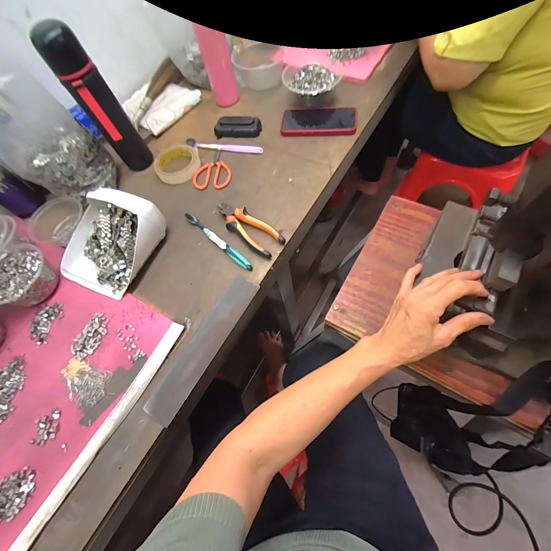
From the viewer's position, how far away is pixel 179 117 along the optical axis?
2.261 feet

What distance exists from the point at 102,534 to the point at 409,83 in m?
1.16

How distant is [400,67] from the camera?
65.6cm

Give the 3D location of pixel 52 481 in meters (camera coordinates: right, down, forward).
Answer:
(-0.302, 0.279, 0.370)

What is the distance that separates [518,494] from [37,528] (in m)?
1.17

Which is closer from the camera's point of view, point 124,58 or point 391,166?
point 124,58

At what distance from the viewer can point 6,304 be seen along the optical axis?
453 millimetres

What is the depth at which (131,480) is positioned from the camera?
378 mm

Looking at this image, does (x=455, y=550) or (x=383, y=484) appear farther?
(x=455, y=550)

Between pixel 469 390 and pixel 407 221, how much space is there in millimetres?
304

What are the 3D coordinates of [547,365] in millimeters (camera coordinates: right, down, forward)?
(360, 120, 363)

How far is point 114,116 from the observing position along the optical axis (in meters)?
0.53

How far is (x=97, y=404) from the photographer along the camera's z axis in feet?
1.34

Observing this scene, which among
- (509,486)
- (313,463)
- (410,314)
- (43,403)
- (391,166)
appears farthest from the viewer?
(391,166)

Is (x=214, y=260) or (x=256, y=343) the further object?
(x=256, y=343)

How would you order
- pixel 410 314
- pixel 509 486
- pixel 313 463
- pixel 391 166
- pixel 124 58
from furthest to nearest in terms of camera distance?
pixel 391 166, pixel 509 486, pixel 124 58, pixel 313 463, pixel 410 314

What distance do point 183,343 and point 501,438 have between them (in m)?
0.56

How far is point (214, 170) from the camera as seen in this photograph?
0.60m

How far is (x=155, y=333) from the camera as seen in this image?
0.44 m

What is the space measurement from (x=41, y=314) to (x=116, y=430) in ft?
0.81

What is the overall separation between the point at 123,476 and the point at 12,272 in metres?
0.40

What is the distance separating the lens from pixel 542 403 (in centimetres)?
37.1

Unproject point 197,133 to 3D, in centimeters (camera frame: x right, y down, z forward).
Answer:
(-18.8, -34.1, 65.7)
